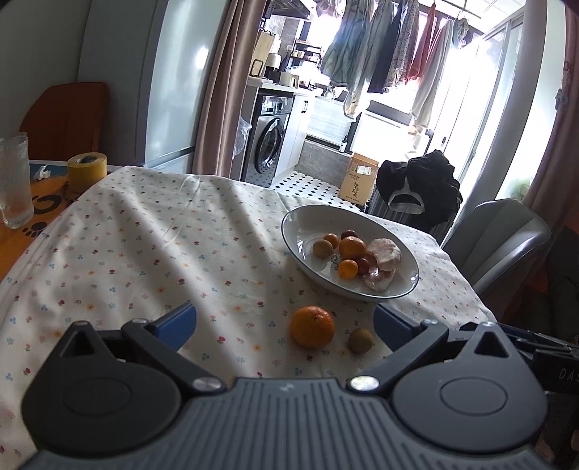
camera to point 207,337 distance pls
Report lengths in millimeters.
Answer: 219 millimeters
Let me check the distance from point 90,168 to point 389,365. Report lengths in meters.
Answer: 0.476 meters
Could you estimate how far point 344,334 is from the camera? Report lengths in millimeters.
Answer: 269 millimeters
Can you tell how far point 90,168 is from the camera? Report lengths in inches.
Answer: 13.7 inches
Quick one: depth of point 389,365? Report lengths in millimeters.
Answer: 66 millimeters
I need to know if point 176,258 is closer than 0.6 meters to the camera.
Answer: yes
